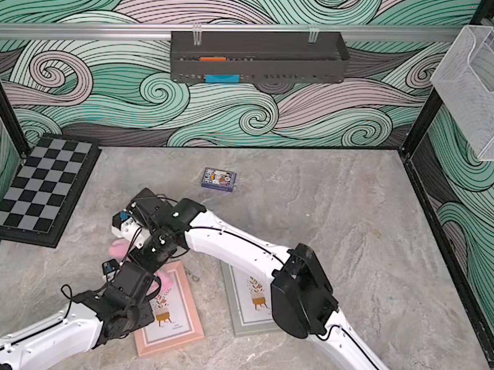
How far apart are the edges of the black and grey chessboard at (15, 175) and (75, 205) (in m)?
0.20
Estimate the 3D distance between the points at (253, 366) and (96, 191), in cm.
61.4
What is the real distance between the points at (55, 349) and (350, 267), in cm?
71.6
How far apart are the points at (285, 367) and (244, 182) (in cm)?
50.8
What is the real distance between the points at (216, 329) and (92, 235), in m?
0.40
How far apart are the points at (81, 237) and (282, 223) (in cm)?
52.6
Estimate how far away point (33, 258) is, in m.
1.00
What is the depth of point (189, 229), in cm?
69.0
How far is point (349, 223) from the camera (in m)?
1.07
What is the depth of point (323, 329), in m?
0.63
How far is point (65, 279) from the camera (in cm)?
96.1
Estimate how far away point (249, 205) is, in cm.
110.4
